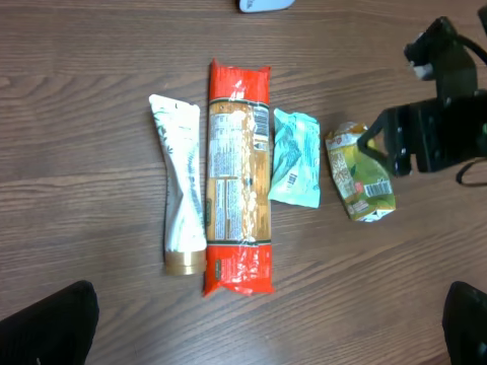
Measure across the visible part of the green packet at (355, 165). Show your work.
Physical size ≈ 14.1 cm
Opposite edges: (340, 126), (378, 219)
Apparent size = √((378 - 340)² + (219 - 126)²) = 100 px
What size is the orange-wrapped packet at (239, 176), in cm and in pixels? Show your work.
Physical size ≈ 28.7 cm
Opposite edges: (239, 69), (239, 292)
Apparent size = 292 - 69 = 223 px
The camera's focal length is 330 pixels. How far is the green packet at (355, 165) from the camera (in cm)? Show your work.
Depth = focal length · physical size / apparent size = 330 · 14.1 / 100 = 46.5 cm
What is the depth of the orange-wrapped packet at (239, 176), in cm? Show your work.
Depth = focal length · physical size / apparent size = 330 · 28.7 / 223 = 42.5 cm
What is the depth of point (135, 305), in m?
0.392
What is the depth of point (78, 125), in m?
0.398
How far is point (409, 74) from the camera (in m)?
0.563
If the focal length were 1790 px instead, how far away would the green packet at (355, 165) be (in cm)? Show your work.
Depth = focal length · physical size / apparent size = 1790 · 14.1 / 100 = 252.4 cm
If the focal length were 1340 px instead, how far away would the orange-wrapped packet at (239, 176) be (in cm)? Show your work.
Depth = focal length · physical size / apparent size = 1340 · 28.7 / 223 = 172.5 cm
